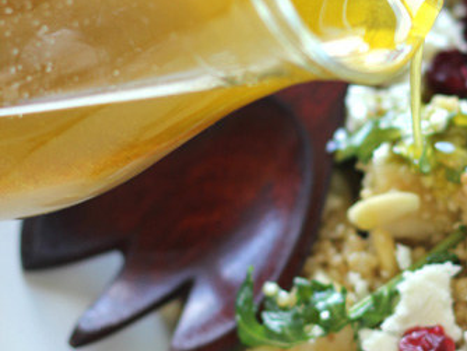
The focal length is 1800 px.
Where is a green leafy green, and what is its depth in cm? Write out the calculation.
Location: (320, 305)
Opposite edges: (239, 330), (452, 258)
Apparent span = √((452 - 239)² + (330 - 258)²) = 225 px
Real span ≈ 4.6 cm
Depth = focal length · real span / apparent span = 1800 · 4.6 / 225 = 36.8 cm
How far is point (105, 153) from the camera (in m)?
0.339
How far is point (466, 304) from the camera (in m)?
0.374
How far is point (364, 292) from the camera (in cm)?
38.0
